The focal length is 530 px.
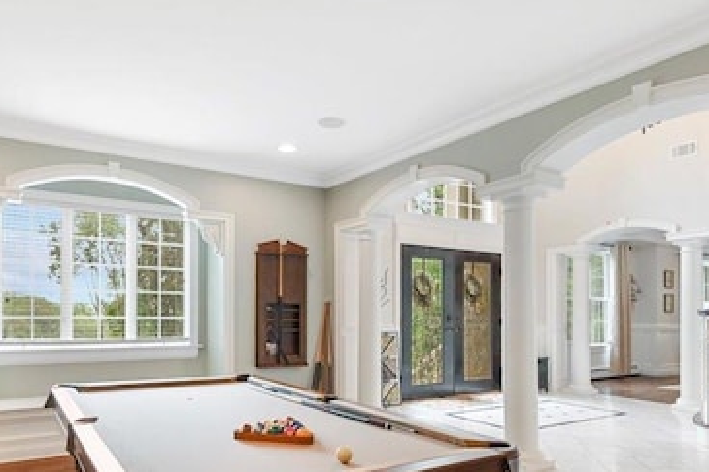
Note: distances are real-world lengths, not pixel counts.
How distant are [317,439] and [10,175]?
12.1ft

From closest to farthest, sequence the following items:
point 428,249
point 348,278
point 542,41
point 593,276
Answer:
point 542,41, point 348,278, point 428,249, point 593,276

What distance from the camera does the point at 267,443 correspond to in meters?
1.91

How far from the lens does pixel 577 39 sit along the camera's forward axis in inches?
124

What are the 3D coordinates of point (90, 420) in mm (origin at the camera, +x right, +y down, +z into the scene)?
(-1120, 782, 2102)

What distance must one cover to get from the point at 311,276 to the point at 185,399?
2.95 m

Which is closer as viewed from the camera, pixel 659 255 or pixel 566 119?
pixel 566 119

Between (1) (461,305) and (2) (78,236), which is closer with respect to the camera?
(2) (78,236)

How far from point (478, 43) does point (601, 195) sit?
5166 millimetres

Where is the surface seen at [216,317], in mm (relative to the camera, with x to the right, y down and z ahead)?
(-1432, 857, 5328)

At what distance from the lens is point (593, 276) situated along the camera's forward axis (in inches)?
355

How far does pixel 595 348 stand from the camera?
29.5 ft

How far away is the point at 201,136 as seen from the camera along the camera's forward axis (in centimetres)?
458

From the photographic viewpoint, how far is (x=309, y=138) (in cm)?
469

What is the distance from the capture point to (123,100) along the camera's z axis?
379 cm

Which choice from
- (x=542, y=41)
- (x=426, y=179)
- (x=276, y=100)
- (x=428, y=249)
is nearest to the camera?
(x=542, y=41)

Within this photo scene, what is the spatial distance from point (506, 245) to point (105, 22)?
2900 mm

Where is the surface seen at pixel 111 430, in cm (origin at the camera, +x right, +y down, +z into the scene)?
(-101, 81, 206)

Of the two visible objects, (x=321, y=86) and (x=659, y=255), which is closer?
(x=321, y=86)

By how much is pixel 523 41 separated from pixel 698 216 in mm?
4515

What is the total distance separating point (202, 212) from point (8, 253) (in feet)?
6.07

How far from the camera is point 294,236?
5668 mm

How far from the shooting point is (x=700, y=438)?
464 cm
